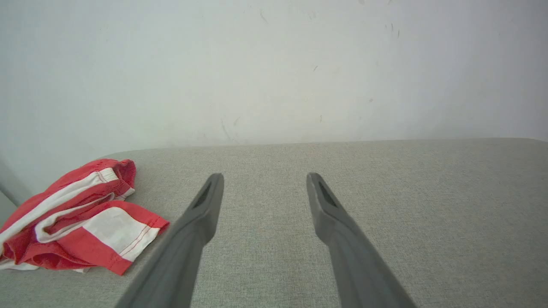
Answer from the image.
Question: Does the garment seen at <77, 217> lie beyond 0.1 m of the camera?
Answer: Yes.

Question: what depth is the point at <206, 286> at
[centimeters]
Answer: 20.2 cm.

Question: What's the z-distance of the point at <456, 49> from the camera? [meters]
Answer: 0.464 m.

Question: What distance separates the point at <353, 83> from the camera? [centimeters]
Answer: 51.4 cm.

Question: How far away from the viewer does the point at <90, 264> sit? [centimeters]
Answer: 21.2 cm.

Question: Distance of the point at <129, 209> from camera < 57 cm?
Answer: Yes.

